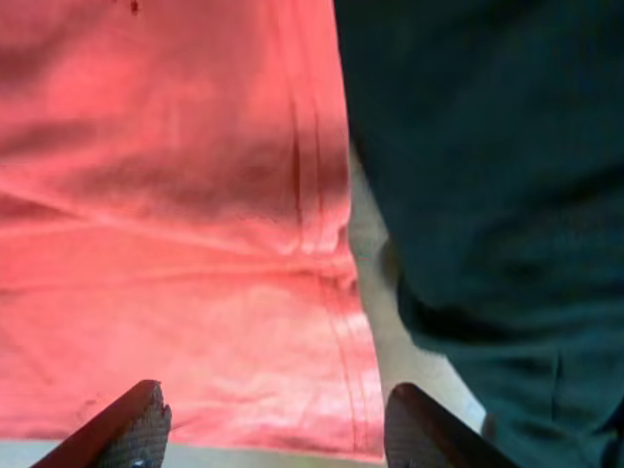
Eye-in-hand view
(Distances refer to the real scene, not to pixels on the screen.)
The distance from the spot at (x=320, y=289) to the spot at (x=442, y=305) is five centimetres.
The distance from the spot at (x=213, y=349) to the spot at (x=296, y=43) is fourteen centimetres.
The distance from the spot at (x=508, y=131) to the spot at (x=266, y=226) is eight centimetres.
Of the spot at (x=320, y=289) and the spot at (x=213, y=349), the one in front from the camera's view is the spot at (x=320, y=289).
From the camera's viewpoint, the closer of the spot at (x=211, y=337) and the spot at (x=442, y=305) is the spot at (x=442, y=305).
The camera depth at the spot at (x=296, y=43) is twelve centimetres.
